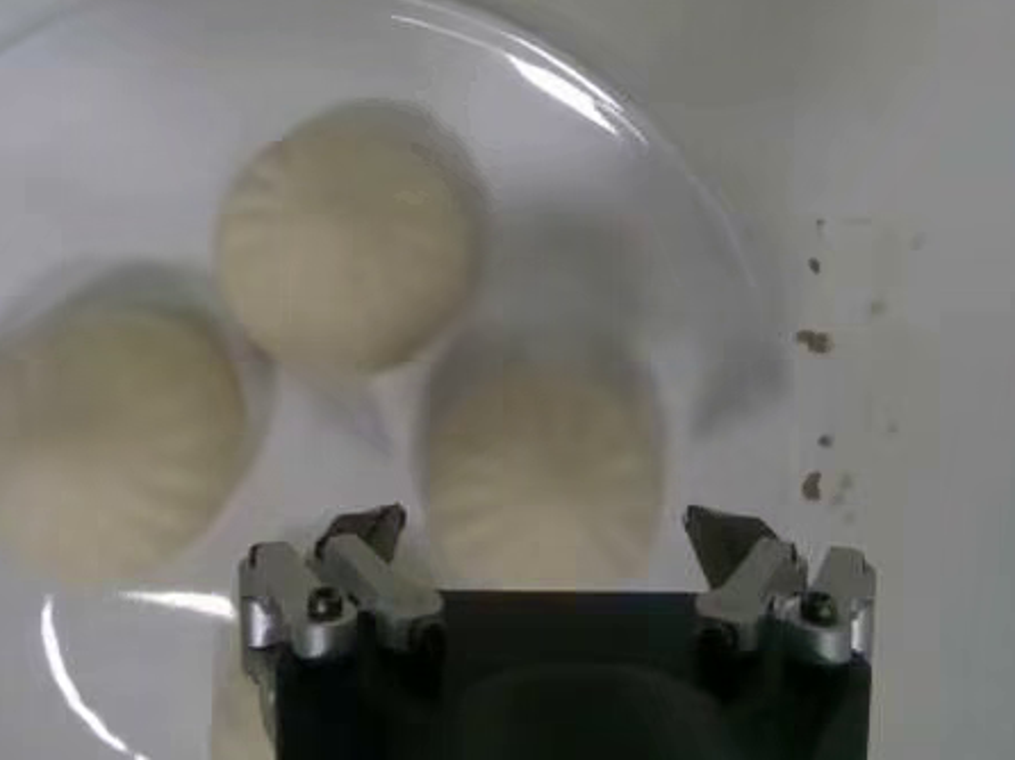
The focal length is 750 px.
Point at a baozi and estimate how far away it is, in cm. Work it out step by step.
Pixel: (538, 467)
Endpoints: (426, 472), (663, 472)
Size in pixels = 663 - 426 = 237 px
Actual size: about 8.3 cm
Depth = focal length * actual size / size in pixels = 750 * 8.3 / 237 = 26.3 cm
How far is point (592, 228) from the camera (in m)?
0.260
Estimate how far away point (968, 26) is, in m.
0.303
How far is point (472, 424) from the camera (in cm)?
25.0
